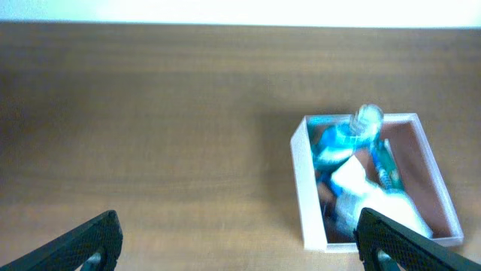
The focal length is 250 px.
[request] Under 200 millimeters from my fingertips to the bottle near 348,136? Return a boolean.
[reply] false
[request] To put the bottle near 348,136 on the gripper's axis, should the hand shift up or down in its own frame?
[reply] down
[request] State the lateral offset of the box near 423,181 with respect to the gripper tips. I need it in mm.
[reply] right by 291
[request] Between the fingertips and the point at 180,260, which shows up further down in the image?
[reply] the point at 180,260
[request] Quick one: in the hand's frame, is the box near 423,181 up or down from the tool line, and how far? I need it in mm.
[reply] down by 163
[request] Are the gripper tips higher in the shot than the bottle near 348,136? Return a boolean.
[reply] false
